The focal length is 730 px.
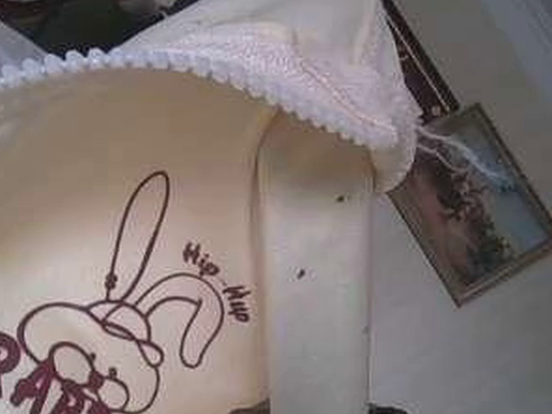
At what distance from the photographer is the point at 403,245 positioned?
3.578 m

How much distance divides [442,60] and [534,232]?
37.60 inches

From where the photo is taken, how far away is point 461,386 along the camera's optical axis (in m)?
3.490

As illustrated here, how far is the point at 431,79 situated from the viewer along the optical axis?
358.3cm

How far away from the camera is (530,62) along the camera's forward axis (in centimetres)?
363.7

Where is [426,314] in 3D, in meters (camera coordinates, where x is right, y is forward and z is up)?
(0.733, 3.538, -0.526)

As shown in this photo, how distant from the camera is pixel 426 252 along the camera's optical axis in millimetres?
3560

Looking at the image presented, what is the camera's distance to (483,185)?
3575mm

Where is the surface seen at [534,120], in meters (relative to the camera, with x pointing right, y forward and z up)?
(1.267, 3.605, 0.422)

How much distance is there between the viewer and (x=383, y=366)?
136.27 inches

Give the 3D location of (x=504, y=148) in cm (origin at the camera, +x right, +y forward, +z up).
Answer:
(111.8, 359.3, 28.4)

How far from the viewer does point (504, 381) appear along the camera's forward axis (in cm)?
348.0

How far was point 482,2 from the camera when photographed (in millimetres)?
3679
